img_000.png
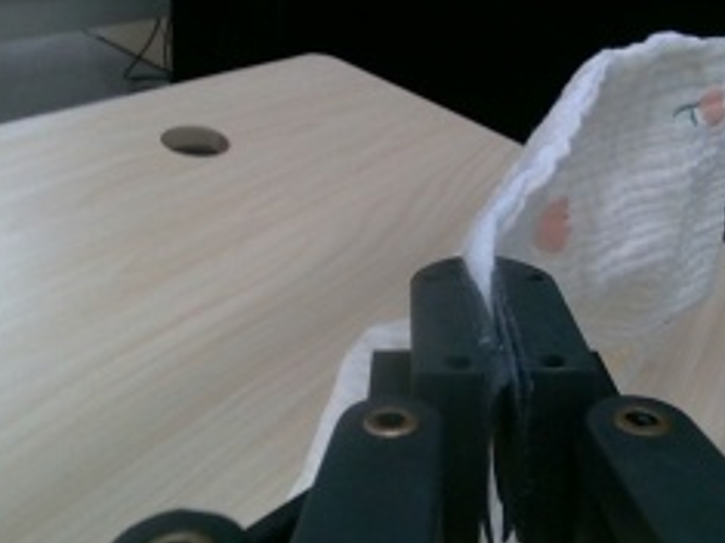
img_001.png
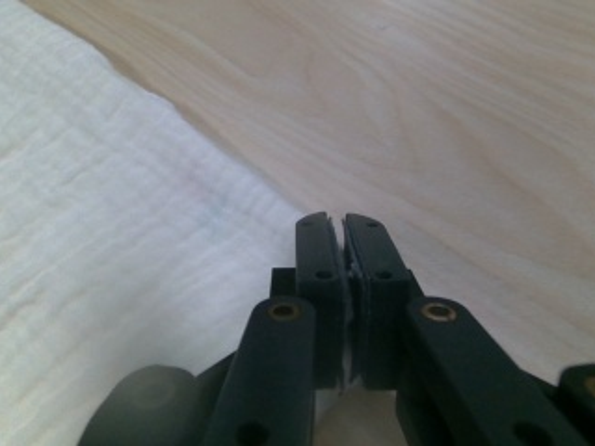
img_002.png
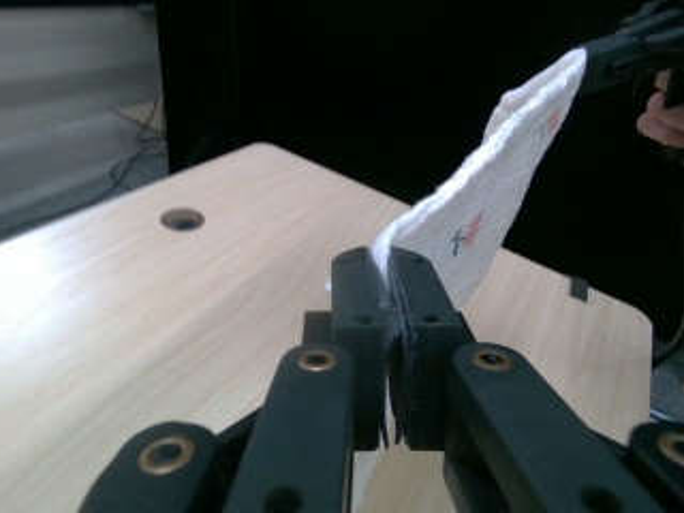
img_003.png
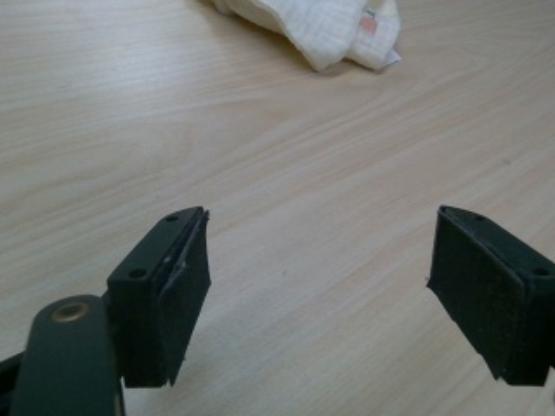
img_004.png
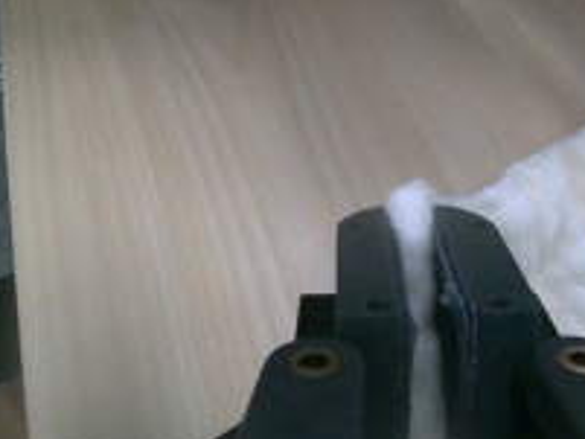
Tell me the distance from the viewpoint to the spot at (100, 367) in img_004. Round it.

0.14m

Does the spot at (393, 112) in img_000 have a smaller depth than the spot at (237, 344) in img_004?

no

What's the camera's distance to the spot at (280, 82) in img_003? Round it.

0.24m

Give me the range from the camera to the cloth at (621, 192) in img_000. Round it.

0.16m

